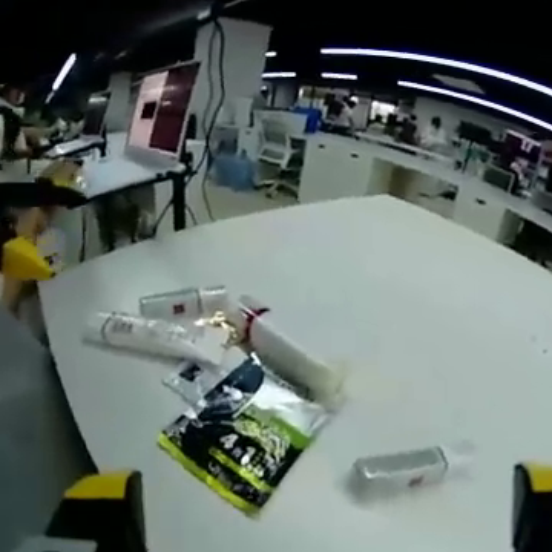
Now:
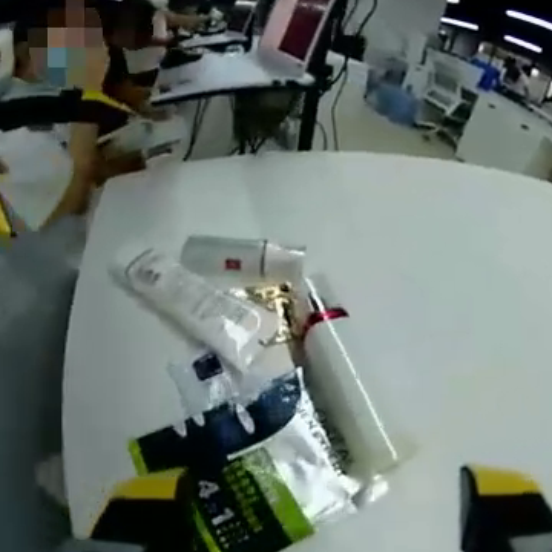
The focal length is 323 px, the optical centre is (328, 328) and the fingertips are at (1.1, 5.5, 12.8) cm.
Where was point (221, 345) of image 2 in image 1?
[197, 354]
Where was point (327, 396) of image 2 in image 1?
[278, 360]
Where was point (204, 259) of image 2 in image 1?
[158, 309]
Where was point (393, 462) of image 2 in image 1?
[338, 382]
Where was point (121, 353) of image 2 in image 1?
[119, 386]
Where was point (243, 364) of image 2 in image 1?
[217, 360]
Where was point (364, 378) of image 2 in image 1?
[297, 340]
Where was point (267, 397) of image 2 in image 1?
[241, 376]
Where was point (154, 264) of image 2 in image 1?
[124, 319]
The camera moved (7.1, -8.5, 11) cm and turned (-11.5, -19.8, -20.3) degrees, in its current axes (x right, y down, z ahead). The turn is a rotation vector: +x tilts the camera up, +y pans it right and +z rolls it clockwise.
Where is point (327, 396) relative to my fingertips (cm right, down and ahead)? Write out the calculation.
Match in image 1: (278, 360)
Lens distortion: small
Corrected for the turn = (278, 360) rotated by (11.5, 19.8, 20.3) degrees = (392, 296)
Disparity in y = 296 - 396 = -100 px
Pixels from centre = 296 - 328 = -32 px
Depth = (focal length × move down - pixels from centre × move ahead) / disparity = (323 × (-8.5) - (-32) × 11) / (-100) = (-2745.5 - (-352)) / (-100) = -2393.5 / (-100) = 23.9 cm
Right of the camera = (x - centre x) × depth / focal length = (327 - 328) × 23.9 / 323 = -0.1 cm
Down from the camera = (y - centre y) × depth / focal length = (396 - 328) × 23.9 / 323 = 5.0 cm
Offset = (right, down, depth) - fingertips = (-0.1, 5.0, 23.9) - (1.1, 5.5, 12.8) = (-1.2, -0.5, 11.1) cm
Between the fingers? no
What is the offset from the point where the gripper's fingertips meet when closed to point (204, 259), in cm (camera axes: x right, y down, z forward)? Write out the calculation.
Match in image 1: (158, 309)
Lens distortion: too large to triangulate
Estimated depth ≈ 29.6 cm
Right of the camera ≈ -12.1 cm
Down from the camera ≈ -6.7 cm
Offset = (right, down, depth) - fingertips = (-12.1, -6.7, 29.6) - (1.1, 5.5, 12.8) = (-13.2, -12.2, 16.8) cm
Between the fingers? no
